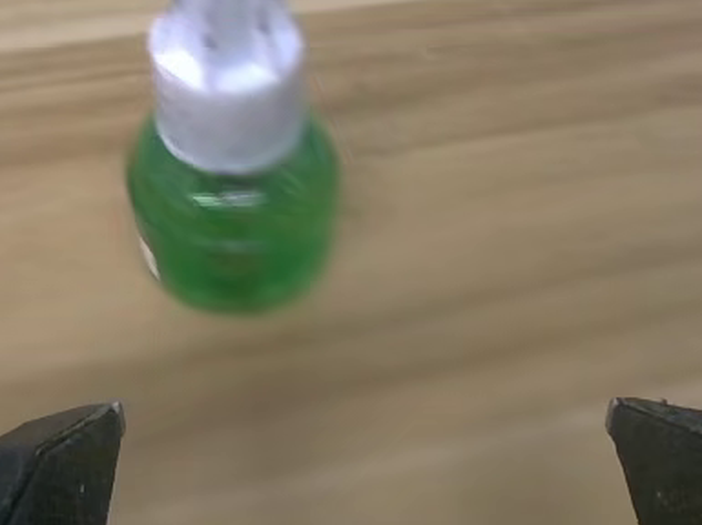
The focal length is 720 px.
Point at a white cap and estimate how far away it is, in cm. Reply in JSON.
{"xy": [227, 44], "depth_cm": 11.3}
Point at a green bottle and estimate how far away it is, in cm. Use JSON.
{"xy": [230, 166], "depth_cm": 13.2}
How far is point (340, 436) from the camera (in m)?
0.15
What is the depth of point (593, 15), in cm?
22.5
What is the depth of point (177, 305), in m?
0.17
